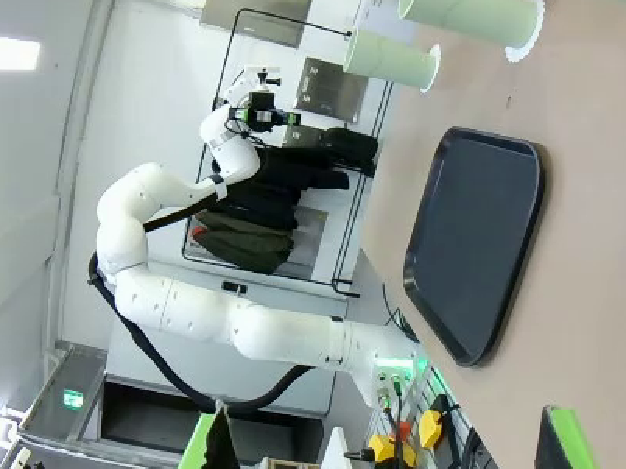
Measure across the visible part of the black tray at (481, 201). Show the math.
True size ≈ 26.6 cm
Edges: (441, 340), (501, 135)
Size in the image = √((501 - 441)² + (340 - 135)²) = 214 px
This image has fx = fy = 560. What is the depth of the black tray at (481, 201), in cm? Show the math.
Depth = focal length × true size / size in the image = 560 × 26.6 / 214 = 69.6 cm
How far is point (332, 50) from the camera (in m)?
4.194
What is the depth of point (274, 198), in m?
4.294
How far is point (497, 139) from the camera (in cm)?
66.2
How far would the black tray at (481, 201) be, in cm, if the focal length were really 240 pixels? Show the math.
Depth = focal length × true size / size in the image = 240 × 26.6 / 214 = 29.8 cm
